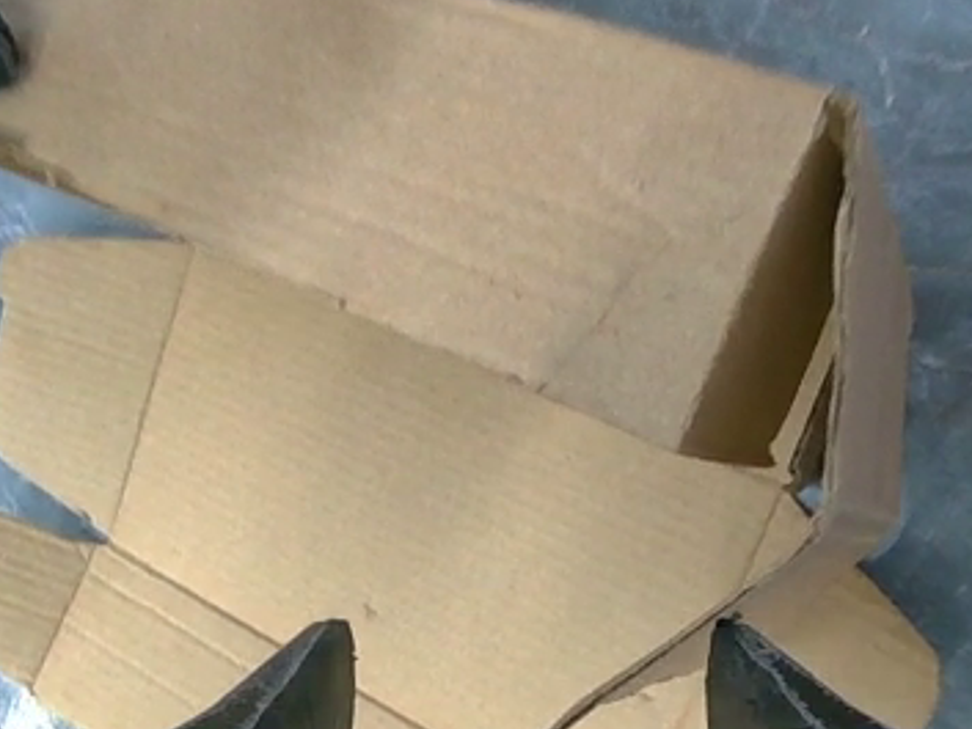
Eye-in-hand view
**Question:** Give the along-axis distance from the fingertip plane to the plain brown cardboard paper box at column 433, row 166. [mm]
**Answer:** ~59 millimetres

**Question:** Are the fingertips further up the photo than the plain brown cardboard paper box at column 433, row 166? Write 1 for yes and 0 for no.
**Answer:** 0

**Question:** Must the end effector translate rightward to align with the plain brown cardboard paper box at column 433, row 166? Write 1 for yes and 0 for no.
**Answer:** 0

